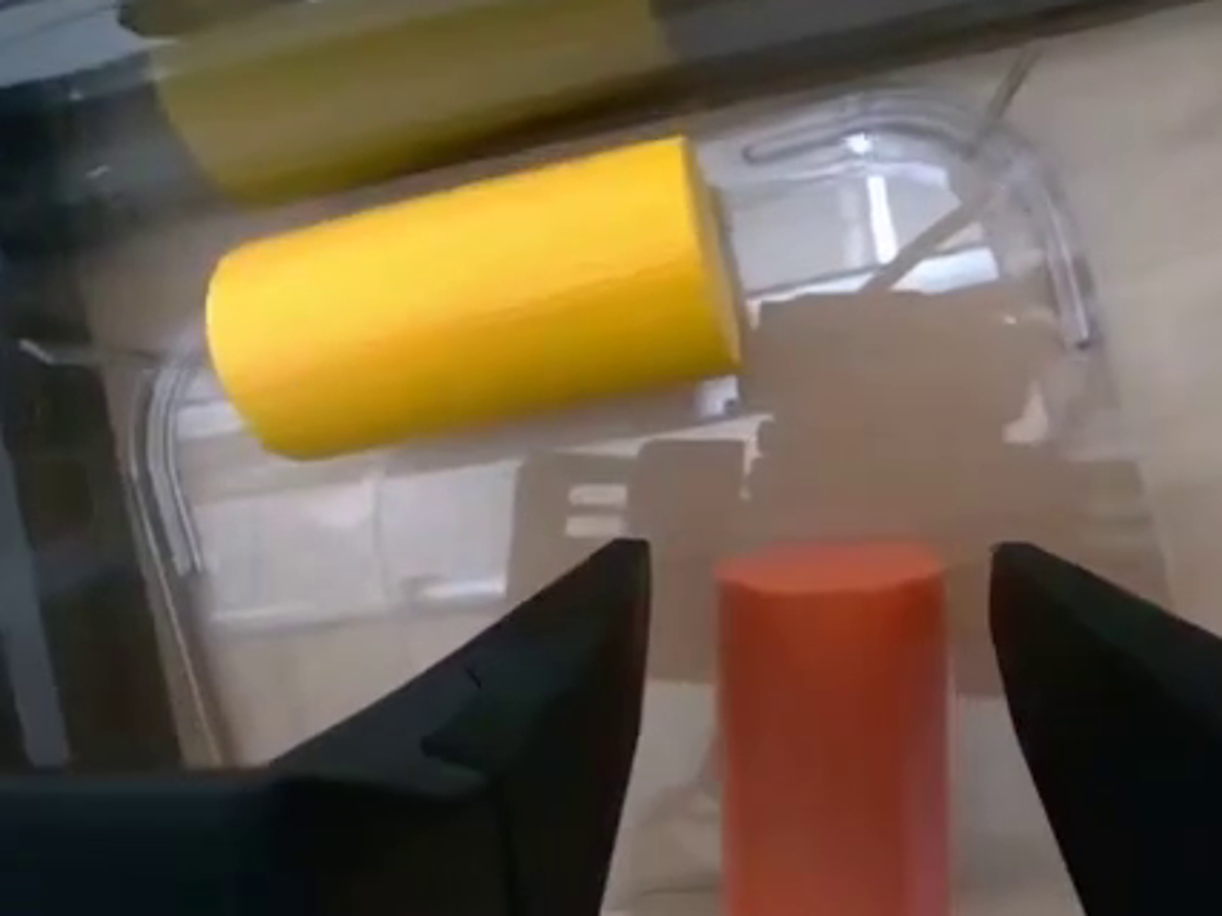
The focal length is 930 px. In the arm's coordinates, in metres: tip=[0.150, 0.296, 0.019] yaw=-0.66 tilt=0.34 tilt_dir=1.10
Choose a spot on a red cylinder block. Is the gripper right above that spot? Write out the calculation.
Red cylinder block: pixel (834, 745)
Where the gripper would land: (819, 598)
Offset right in the image ≈ 0.001 m
Offset up in the image ≈ -0.014 m
Image right, in the arm's axes = (cos(yaw), sin(yaw)) = (cos(-0.66), sin(-0.66)) = (0.790, -0.613)
Image up, in the arm's axes = (-sin(yaw), cos(yaw)) = (0.613, 0.790)
Move = offset right × image right + offset up × image up = 0.001 × (0.790, -0.613) + (-0.014) × (0.613, 0.790) = (-0.008, -0.012) m
New position = tip + move = (0.150, 0.296) + (-0.008, -0.012) = (0.142, 0.284) m
Distance to move = √((-0.008)² + (-0.012)²) = 0.014 m
Lined up (within 0.02 m)? 0.014 < 0.02, so yes
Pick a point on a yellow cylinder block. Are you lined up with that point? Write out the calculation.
Yellow cylinder block: pixel (473, 299)
Where the gripper would land: (819, 598)
Offset right in the image ≈ -0.035 m
Offset up in the image ≈ 0.034 m
Image right, in the arm's axes = (cos(yaw), sin(yaw)) = (cos(-0.66), sin(-0.66)) = (0.790, -0.613)
Image up, in the arm's axes = (-sin(yaw), cos(yaw)) = (0.613, 0.790)
Move = offset right × image right + offset up × image up = -0.035 × (0.790, -0.613) + 0.034 × (0.613, 0.790) = (-0.007, 0.048) m
New position = tip + move = (0.150, 0.296) + (-0.007, 0.048) = (0.143, 0.344) m
Distance to move = √((-0.007)² + 0.048²) = 0.049 m
Lined up (within 0.02 m)? 0.049 ≥ 0.02, so no
